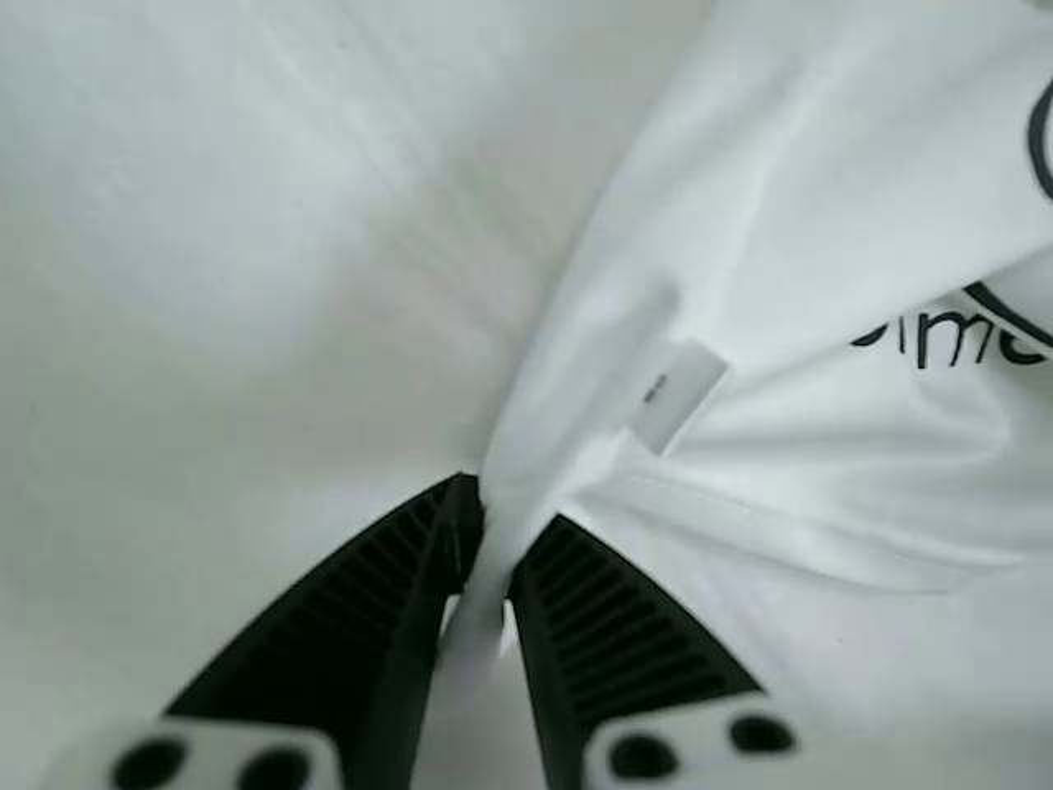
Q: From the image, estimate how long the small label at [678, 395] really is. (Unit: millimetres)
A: 23 mm
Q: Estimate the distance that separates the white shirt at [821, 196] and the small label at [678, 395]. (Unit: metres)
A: 0.050 m
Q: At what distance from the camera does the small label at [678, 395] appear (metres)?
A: 0.153 m
